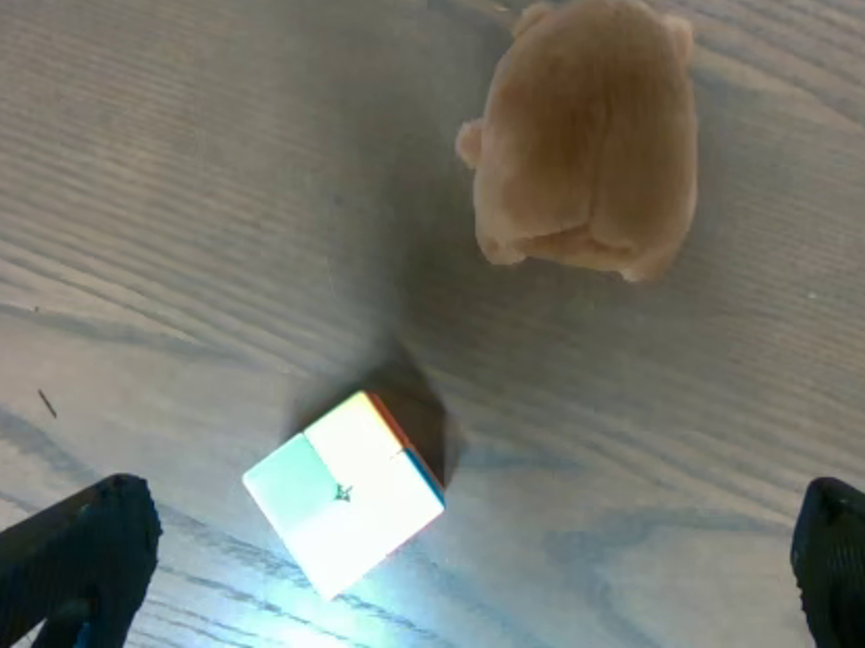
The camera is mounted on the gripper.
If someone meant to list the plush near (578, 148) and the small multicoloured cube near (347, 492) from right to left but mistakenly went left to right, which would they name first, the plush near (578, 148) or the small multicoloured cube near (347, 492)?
the small multicoloured cube
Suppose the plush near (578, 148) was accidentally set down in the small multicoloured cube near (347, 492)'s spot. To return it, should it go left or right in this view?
right
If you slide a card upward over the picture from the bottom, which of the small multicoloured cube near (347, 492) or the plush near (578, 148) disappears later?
the plush
